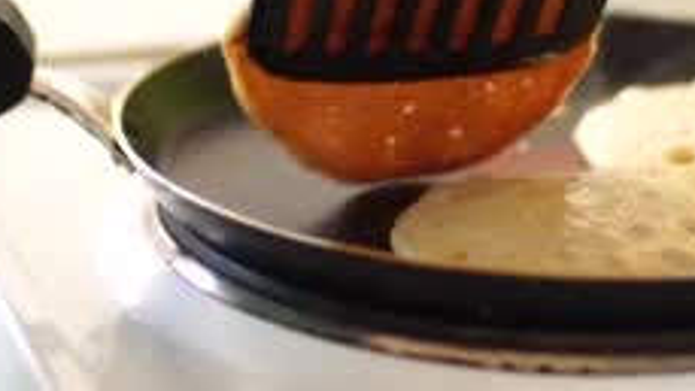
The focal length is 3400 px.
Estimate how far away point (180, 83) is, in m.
1.09
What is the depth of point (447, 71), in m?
1.03
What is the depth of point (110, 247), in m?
1.03
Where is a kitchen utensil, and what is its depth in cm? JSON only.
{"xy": [332, 216], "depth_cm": 103.7}
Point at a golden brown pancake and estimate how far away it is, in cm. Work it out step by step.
Pixel: (402, 113)
Edge pixels: (250, 116), (562, 101)
Span in pixels = √((562 − 250)² + (116 − 101)²) = 312 px
True span ≈ 9.5 cm
Depth = focal length × true span / span in pixels = 3400 × 9.5 / 312 = 103.5 cm
